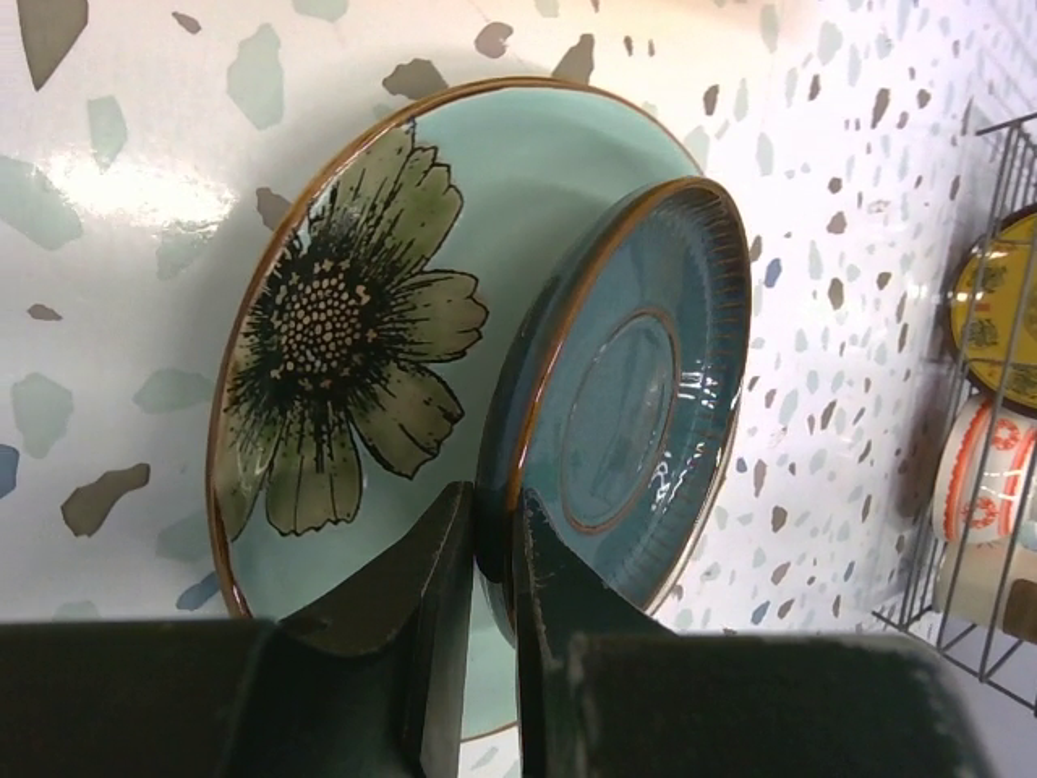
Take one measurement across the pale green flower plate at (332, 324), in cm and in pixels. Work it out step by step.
Actual span ≈ 14.7 cm
Edge pixels: (217, 567), (571, 85)
Span in pixels = √((571 - 217)² + (567 - 85)²) = 598 px
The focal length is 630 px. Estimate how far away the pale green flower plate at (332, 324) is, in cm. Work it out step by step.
Depth = focal length × actual span / span in pixels = 630 × 14.7 / 598 = 15.5 cm
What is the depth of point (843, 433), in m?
0.39
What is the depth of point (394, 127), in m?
0.14
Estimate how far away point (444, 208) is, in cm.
16.5
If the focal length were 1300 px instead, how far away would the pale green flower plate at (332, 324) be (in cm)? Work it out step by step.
Depth = focal length × actual span / span in pixels = 1300 × 14.7 / 598 = 32.0 cm
